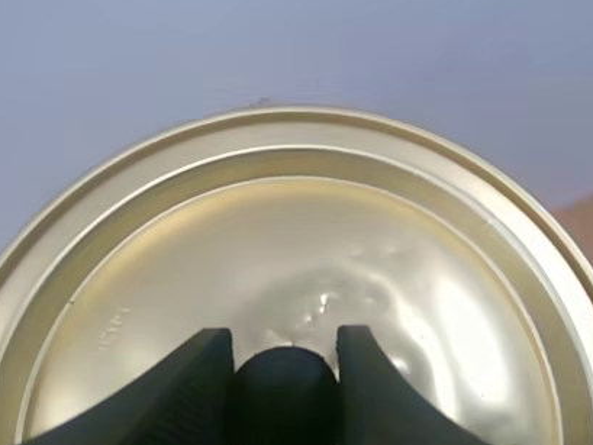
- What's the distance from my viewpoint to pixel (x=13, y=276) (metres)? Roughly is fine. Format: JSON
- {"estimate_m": 0.16}
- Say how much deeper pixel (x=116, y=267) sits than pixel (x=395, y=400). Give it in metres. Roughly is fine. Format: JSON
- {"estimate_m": 0.08}
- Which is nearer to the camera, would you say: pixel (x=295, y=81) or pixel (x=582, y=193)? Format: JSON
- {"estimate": "pixel (x=295, y=81)"}
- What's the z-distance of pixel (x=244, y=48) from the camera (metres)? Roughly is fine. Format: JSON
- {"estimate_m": 0.23}
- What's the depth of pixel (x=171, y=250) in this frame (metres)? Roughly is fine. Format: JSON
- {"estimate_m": 0.16}
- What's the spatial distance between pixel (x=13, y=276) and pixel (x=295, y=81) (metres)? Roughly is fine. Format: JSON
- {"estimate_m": 0.15}
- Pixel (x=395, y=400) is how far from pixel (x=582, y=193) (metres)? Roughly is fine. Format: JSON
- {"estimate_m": 0.42}
